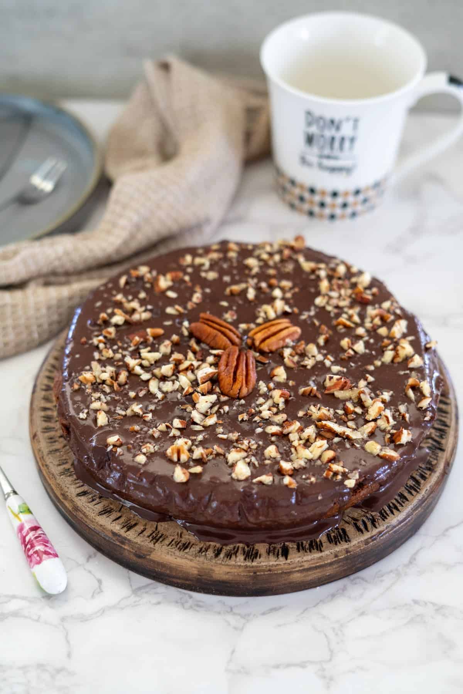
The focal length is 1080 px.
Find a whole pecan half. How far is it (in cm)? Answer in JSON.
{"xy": [237, 373], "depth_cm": 53.8}
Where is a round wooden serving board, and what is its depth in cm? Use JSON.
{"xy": [234, 561], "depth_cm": 50.4}
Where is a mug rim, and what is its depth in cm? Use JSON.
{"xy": [335, 100], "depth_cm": 63.1}
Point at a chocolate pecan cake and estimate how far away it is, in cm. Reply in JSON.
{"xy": [245, 389], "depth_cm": 53.3}
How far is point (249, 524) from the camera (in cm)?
49.6
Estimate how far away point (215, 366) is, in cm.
54.8
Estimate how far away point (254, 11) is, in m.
0.72
